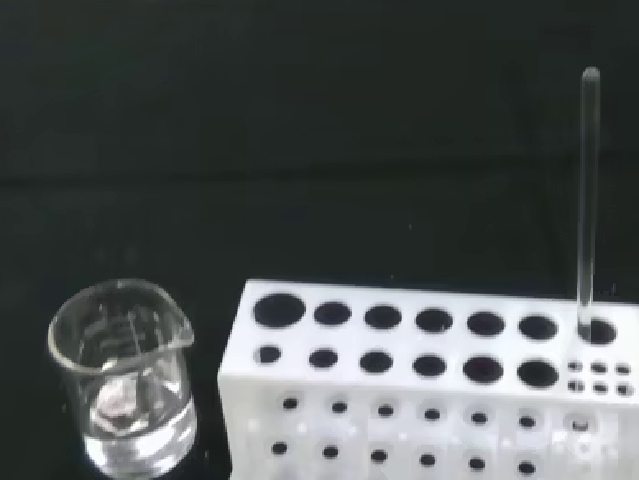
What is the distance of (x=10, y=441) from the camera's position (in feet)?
2.06

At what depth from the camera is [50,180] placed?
0.81 m

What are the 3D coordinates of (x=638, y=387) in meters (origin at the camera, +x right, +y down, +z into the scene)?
(0.163, 0.076, 0.511)

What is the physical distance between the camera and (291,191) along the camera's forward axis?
0.78 meters

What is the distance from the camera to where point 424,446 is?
1.808 feet

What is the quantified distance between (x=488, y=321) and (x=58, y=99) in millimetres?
496

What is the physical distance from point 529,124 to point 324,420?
381 millimetres

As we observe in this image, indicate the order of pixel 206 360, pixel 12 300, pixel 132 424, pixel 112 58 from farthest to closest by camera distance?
pixel 112 58 → pixel 12 300 → pixel 206 360 → pixel 132 424

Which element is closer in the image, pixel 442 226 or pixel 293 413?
pixel 293 413

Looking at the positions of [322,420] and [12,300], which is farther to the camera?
[12,300]

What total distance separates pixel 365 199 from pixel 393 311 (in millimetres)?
217

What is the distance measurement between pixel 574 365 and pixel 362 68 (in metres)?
0.45

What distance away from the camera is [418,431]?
0.55 m

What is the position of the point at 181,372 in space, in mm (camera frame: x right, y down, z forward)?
(-78, 75, 579)

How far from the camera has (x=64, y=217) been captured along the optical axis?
2.547 ft

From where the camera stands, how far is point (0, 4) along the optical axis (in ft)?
3.34

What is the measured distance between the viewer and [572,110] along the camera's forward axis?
837 mm
